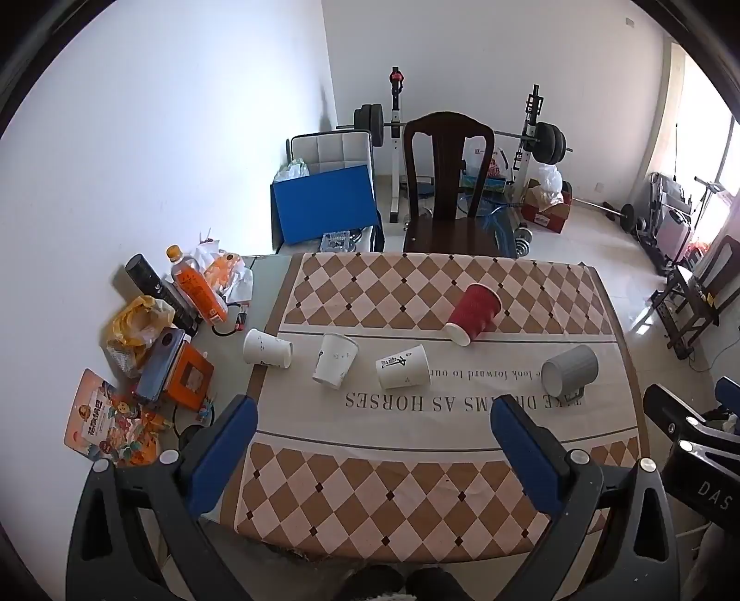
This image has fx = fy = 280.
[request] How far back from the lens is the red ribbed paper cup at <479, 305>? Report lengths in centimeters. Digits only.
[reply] 53.9
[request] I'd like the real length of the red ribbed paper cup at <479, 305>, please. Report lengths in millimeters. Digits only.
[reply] 131
